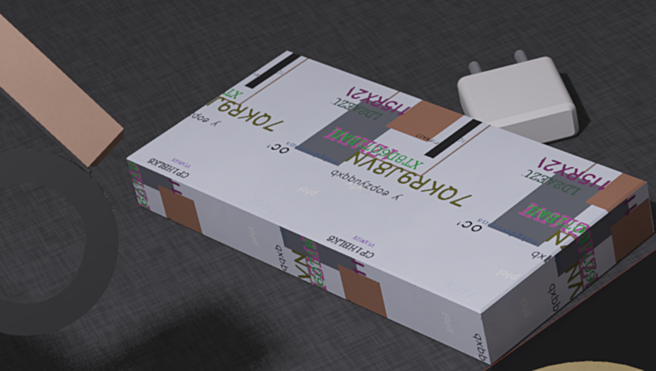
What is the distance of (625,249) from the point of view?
85.6cm

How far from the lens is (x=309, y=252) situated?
869 mm

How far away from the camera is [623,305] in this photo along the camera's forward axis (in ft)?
2.695

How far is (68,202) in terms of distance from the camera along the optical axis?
3.145ft

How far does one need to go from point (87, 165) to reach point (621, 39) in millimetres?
390

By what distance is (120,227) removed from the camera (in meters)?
0.936

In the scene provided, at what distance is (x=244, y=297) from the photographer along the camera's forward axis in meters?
0.882

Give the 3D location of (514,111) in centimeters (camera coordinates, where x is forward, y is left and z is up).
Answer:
(92.1, -7.1, 2.8)

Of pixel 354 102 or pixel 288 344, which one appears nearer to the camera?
pixel 288 344

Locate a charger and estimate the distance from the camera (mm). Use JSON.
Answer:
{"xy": [521, 99], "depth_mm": 928}

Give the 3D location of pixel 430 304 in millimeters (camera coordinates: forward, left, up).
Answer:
(828, -35, -41)

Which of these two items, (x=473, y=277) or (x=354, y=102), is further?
(x=354, y=102)

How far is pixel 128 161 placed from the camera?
933mm

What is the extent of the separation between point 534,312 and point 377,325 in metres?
0.059

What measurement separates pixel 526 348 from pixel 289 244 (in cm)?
10.8

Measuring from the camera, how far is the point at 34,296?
90.8cm

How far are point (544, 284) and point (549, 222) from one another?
26 mm

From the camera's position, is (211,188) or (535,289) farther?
(211,188)
